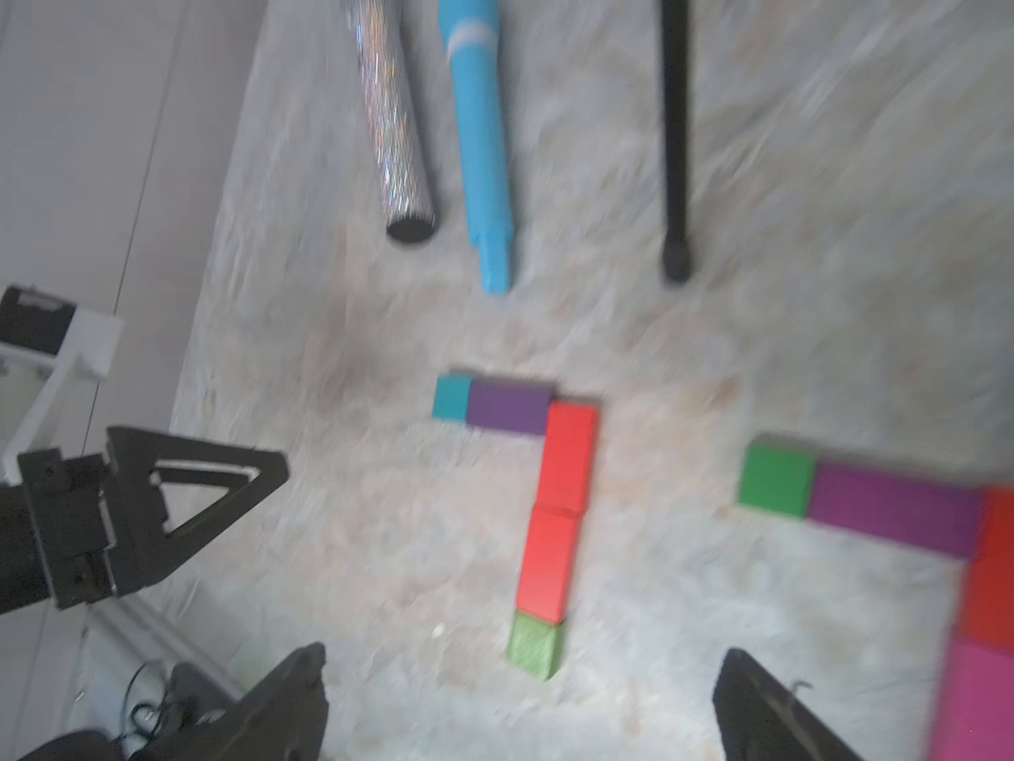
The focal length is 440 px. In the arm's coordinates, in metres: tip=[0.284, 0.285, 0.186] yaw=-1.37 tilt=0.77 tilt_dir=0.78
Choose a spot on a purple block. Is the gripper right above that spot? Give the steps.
Purple block: at (920, 513)
Spot straight below the gripper: (666, 554)
Gap right in the image ≈ 0.109 m
Gap up in the image ≈ 0.026 m
Image right, in the arm's axes = (cos(yaw), sin(yaw)) = (cos(-1.37), sin(-1.37)) = (0.199, -0.980)
Image up, in the arm's axes = (-sin(yaw), cos(yaw)) = (0.980, 0.199)
Move = gap right × image right + gap up × image up = 0.109 × (0.199, -0.980) + 0.026 × (0.980, 0.199) = (0.047, -0.102) m
Goal = tip + move = (0.284, 0.285) + (0.047, -0.102) = (0.331, 0.183) m
Distance to move = √(0.047² + (-0.102)²) = 0.112 m
Lined up (within 0.02 m)? 0.112 ≥ 0.02, so no
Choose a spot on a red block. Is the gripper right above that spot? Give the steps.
Red block: at (554, 527)
Spot straight below the gripper: (666, 554)
Gap right in the image ≈ -0.061 m
Gap up in the image ≈ 0.012 m
Image right, in the arm's axes = (cos(yaw), sin(yaw)) = (cos(-1.37), sin(-1.37)) = (0.199, -0.980)
Image up, in the arm's axes = (-sin(yaw), cos(yaw)) = (0.980, 0.199)
Move = gap right × image right + gap up × image up = -0.061 × (0.199, -0.980) + 0.012 × (0.980, 0.199) = (0.000, 0.062) m
Goal = tip + move = (0.284, 0.285) + (0.000, 0.062) = (0.284, 0.347) m
Distance to move = √(0.000² + 0.062²) = 0.062 m
Lined up (within 0.02 m)? 0.062 ≥ 0.02, so no
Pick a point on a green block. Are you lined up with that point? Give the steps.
Green block: at (777, 483)
Spot straight below the gripper: (666, 554)
Gap right in the image ≈ 0.056 m
Gap up in the image ≈ 0.038 m
Image right, in the arm's axes = (cos(yaw), sin(yaw)) = (cos(-1.37), sin(-1.37)) = (0.199, -0.980)
Image up, in the arm's axes = (-sin(yaw), cos(yaw)) = (0.980, 0.199)
Move = gap right × image right + gap up × image up = 0.056 × (0.199, -0.980) + 0.038 × (0.980, 0.199) = (0.048, -0.047) m
Goal = tip + move = (0.284, 0.285) + (0.048, -0.047) = (0.332, 0.238) m
Distance to move = √(0.048² + (-0.047)²) = 0.067 m
Lined up (within 0.02 m)? 0.067 ≥ 0.02, so no
